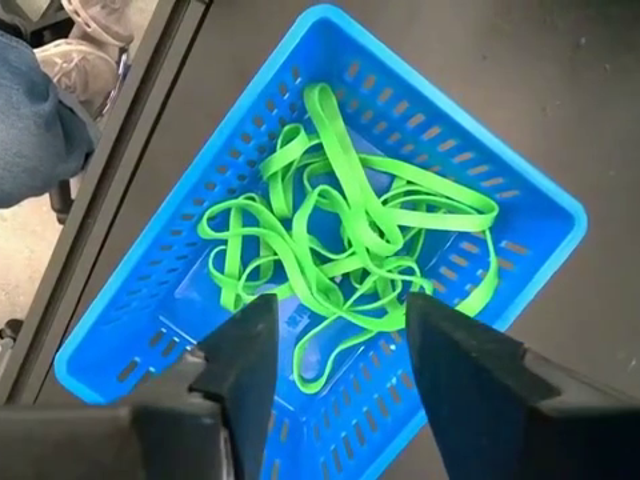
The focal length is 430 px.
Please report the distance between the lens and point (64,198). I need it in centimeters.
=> 92.6 cm
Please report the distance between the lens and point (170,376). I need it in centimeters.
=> 6.4 cm
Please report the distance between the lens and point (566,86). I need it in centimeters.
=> 19.5 cm
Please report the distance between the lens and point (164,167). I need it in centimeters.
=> 19.2 cm
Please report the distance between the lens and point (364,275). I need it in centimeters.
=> 18.7 cm
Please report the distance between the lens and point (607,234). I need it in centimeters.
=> 20.4 cm
